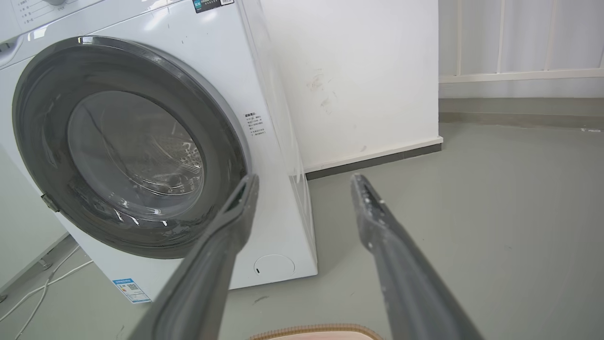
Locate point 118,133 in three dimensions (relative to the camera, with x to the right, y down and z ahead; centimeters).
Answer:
(-41.9, -7.8, 53.0)

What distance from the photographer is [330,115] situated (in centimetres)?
111.9

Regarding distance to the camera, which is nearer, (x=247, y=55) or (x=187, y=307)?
(x=187, y=307)

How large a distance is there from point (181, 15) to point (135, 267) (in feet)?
2.219

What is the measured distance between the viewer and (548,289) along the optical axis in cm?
50.3

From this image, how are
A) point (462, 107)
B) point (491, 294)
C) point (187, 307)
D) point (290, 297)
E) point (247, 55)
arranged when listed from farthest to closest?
point (462, 107) → point (290, 297) → point (491, 294) → point (247, 55) → point (187, 307)

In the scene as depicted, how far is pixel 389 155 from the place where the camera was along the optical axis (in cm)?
118.5

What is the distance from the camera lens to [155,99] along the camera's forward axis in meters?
0.423

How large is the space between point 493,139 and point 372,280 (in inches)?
39.62

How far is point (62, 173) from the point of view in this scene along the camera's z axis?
20.09 inches

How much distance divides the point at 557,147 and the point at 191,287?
142.5cm

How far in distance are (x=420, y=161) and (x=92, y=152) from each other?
1.229 m

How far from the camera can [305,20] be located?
953mm

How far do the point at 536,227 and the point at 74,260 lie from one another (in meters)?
1.921

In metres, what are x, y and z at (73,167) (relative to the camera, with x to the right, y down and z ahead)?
(-0.520, 0.000, 0.517)

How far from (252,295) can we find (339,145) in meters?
0.768

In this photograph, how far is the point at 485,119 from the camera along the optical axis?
129.0cm

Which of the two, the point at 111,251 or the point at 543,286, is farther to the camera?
the point at 111,251

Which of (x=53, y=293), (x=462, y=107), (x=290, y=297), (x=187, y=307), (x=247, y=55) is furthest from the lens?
(x=462, y=107)

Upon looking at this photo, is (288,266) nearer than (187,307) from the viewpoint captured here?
No

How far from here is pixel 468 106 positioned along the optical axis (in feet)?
4.555

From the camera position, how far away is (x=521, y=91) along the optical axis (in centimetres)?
128.3

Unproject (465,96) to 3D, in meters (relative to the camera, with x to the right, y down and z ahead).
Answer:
(1.059, -0.456, 1.468)
